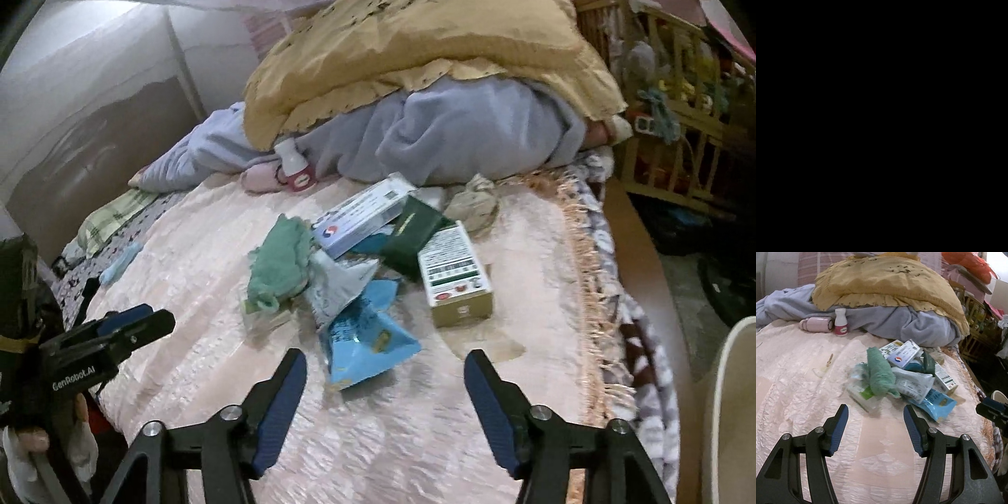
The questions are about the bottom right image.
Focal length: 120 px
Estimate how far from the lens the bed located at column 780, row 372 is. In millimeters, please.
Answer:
It's about 241 millimeters away.
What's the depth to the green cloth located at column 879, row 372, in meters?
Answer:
It's roughly 0.223 meters from the lens.
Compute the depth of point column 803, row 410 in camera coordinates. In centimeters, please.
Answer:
Looks like 19.4 centimeters.
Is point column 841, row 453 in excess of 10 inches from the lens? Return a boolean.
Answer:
false
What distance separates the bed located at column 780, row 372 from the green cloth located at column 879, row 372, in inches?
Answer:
Estimated: 10.8 inches.
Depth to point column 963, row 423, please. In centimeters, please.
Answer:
Roughly 21.9 centimeters.
